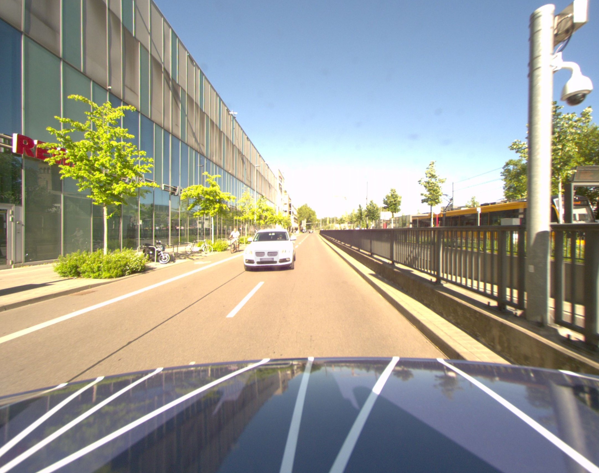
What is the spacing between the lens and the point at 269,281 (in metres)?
8.27

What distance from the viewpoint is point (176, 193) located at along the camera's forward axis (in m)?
20.9

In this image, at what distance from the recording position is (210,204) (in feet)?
63.0

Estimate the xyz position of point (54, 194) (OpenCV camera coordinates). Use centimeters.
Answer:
(-1074, -189, 1166)

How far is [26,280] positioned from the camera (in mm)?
8793

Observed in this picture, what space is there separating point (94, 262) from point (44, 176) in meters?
5.67

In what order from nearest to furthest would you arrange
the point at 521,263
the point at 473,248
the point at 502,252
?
the point at 521,263
the point at 502,252
the point at 473,248

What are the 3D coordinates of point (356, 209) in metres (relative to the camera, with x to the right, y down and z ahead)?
(11.42, -5.36, 48.37)

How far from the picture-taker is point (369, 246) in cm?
953

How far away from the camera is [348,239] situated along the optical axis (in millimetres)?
14888

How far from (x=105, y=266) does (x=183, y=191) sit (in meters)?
10.5

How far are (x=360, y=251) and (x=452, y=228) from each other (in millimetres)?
18854

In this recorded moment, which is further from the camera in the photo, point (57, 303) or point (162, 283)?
point (162, 283)

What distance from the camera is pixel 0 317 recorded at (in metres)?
5.65

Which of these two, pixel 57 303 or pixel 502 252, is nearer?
pixel 502 252

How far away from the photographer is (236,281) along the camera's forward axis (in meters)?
8.49

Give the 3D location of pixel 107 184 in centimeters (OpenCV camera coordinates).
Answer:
(-705, -194, 963)

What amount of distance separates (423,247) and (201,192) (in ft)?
53.8

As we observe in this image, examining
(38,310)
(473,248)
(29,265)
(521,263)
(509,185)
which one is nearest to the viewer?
(521,263)

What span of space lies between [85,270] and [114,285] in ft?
3.31

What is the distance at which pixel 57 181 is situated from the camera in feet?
31.5

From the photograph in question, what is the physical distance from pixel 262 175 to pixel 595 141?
2335 inches

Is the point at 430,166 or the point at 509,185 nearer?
the point at 430,166
